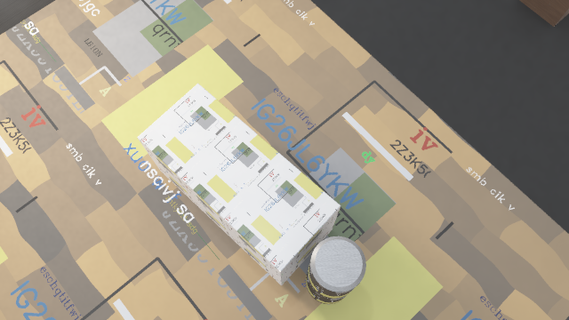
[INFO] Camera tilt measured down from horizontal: 69°
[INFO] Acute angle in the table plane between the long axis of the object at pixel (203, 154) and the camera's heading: 47°
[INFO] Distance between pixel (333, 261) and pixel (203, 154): 7.2 in
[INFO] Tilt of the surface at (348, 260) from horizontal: 0°
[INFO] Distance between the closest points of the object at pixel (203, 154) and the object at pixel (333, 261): 0.4 in
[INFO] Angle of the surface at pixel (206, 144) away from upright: 90°
